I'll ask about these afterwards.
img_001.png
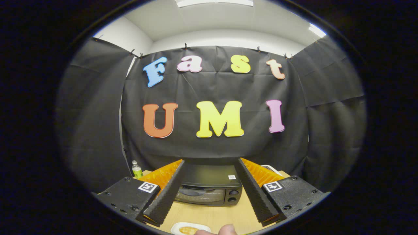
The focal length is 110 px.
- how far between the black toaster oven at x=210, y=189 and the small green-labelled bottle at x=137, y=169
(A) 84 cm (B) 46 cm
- B
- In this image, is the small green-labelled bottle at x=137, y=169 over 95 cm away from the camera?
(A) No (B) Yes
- A
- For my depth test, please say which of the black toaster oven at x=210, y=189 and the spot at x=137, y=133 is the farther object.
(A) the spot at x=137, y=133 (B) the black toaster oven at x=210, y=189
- A
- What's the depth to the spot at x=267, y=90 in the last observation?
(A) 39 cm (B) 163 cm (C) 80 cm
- C
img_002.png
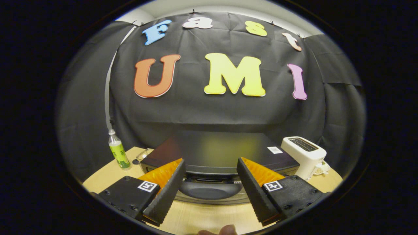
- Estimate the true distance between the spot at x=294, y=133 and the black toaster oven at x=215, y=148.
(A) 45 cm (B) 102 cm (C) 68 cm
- C
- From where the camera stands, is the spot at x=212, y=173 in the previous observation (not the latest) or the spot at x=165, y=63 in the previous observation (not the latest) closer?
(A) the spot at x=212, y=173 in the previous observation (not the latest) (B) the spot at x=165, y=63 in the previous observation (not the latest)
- A
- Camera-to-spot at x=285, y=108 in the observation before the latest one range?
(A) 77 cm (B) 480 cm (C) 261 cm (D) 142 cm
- A
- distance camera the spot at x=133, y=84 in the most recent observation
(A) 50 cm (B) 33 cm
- A
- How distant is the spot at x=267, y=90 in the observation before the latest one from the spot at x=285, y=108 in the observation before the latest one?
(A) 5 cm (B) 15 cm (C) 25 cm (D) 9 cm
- C
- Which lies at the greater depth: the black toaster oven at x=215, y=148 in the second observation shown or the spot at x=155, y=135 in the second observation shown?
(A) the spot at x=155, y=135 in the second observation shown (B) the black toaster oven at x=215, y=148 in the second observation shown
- A
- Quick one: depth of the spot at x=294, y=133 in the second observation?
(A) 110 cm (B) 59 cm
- B
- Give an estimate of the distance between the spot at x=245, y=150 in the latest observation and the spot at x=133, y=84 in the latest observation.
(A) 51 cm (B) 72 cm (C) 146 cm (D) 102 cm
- B
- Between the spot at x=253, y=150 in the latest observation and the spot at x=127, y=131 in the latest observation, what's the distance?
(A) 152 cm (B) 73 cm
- B
